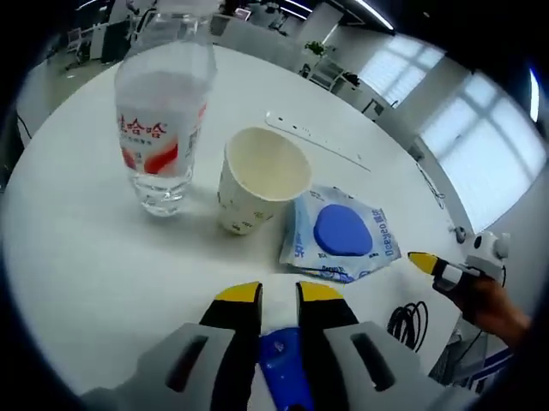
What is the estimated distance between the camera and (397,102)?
2.264 m

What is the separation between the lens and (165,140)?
78 mm

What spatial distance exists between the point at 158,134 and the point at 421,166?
9.124 feet

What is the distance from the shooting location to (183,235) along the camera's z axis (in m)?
0.146

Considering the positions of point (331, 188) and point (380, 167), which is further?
point (380, 167)

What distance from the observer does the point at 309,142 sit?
0.340 meters

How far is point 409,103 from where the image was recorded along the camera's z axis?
80.49 inches

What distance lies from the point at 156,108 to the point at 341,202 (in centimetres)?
25.2

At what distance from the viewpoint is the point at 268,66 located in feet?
1.935

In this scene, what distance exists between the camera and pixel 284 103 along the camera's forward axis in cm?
40.0

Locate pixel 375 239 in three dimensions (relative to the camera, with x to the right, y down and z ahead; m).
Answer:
(0.154, 0.057, 0.260)

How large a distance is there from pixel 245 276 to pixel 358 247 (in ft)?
0.520

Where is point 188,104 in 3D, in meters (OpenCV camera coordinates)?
(-0.045, -0.049, 0.071)

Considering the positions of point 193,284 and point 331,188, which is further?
point 331,188

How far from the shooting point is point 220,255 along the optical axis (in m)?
0.154

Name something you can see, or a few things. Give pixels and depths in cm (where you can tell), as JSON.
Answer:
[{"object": "black cable", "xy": [410, 324]}, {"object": "thin white strip", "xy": [316, 141], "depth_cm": 35.9}, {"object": "paper cup", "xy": [257, 184]}, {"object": "wipes pack", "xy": [341, 233], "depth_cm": 22.5}, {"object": "small blue packet", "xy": [281, 360]}, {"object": "clear bottle", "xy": [165, 120]}]

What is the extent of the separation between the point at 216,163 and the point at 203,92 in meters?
0.135

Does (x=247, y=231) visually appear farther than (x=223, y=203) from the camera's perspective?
Yes
